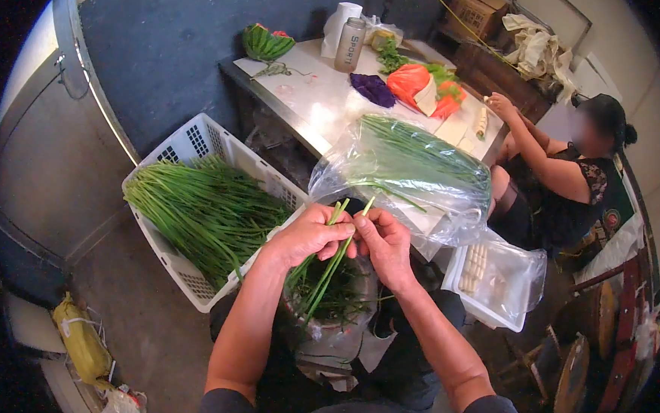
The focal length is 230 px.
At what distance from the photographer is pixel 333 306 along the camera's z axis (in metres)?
0.63

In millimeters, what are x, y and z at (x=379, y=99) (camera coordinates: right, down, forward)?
(141, -313, 616)

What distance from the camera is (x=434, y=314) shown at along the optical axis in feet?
0.97

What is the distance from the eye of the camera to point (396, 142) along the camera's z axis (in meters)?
0.51

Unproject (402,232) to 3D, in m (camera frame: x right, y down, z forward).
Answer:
(0.104, 0.037, 0.318)

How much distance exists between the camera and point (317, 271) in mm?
562

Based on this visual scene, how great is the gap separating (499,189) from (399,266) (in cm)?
59.3

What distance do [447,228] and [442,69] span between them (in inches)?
30.75

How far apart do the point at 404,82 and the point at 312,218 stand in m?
0.56

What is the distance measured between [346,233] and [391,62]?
2.330 ft

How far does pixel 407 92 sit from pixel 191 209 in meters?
0.67

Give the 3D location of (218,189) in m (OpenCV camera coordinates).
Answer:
(-0.288, -0.045, 0.547)

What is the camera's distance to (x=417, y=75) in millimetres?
616

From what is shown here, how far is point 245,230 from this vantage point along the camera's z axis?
545mm

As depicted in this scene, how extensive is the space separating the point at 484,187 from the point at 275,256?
509 millimetres

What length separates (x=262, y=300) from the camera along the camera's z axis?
28.8 cm

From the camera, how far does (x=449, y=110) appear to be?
649 millimetres

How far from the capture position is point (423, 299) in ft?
1.01
